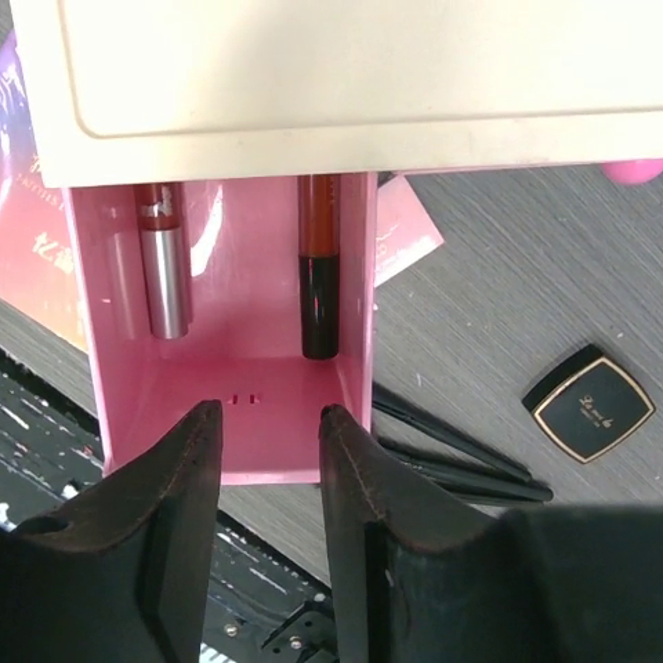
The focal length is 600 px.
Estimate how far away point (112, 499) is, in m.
0.08
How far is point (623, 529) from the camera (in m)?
0.03
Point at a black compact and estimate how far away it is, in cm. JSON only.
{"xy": [589, 402], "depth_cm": 39.9}
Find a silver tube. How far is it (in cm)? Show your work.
Position in the image: (165, 268)
Opposite edges: (144, 263), (188, 258)
Span in the image = sqrt((188 - 144)^2 + (263 - 258)^2) = 44 px
Real span: about 1.5 cm
Distance from the camera = focal length * real span / span in the image = 600 * 1.5 / 44 = 20.5 cm
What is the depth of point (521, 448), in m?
0.44
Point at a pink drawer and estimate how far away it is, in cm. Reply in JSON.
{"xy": [232, 373], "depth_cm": 21.7}
